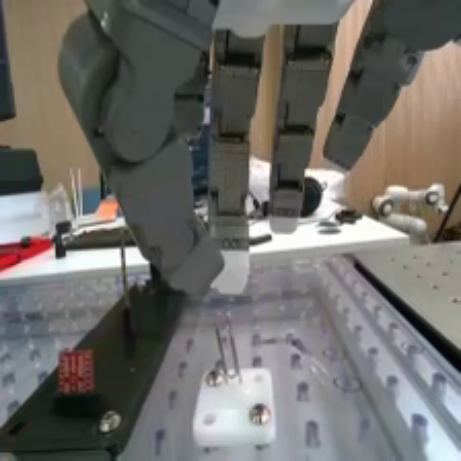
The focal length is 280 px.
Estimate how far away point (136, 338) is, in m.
0.21
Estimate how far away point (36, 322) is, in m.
0.27
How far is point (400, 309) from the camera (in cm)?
24.2
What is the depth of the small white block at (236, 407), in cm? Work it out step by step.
Real size ≈ 3.9 cm
Edges: (197, 409), (273, 406)
Apparent size = √((273 − 197)² + (409 − 406)²) = 76 px
Distance = focal length × real size ÷ apparent size = 280 × 3.9 ÷ 76 = 14.4 cm
